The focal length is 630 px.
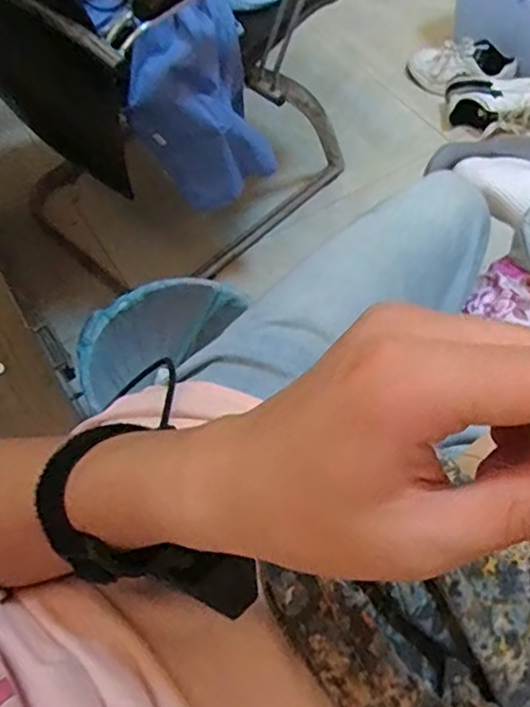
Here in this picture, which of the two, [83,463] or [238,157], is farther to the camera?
[238,157]

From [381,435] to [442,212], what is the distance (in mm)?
512

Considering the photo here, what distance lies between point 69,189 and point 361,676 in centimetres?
131.4

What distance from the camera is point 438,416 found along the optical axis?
15.7 cm

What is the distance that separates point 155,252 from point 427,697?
1.27 metres

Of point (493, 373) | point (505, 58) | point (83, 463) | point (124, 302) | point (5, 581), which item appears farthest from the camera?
point (505, 58)

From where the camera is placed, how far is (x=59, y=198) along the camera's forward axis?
1416mm

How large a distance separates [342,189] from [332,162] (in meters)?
0.07

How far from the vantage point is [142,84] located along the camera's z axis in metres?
0.91

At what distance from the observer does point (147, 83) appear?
926mm

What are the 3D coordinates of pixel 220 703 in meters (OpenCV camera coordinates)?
(-0.020, 0.163, 0.305)

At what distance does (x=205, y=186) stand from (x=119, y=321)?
0.29 metres

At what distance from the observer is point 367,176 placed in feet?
4.67

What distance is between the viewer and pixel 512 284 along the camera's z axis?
68.2 cm

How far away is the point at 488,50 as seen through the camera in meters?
1.42

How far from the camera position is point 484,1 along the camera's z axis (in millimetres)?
1367

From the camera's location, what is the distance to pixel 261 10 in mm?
994

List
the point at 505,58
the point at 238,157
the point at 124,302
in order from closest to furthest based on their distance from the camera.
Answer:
the point at 124,302 < the point at 238,157 < the point at 505,58

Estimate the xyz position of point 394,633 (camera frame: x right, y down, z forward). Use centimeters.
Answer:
(7.1, 15.3, 35.0)

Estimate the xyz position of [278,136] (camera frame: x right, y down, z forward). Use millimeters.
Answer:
(30, -459, 1323)

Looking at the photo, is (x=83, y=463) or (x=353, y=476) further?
(x=83, y=463)

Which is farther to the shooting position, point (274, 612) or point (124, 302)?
point (124, 302)

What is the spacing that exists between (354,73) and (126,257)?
2.427ft
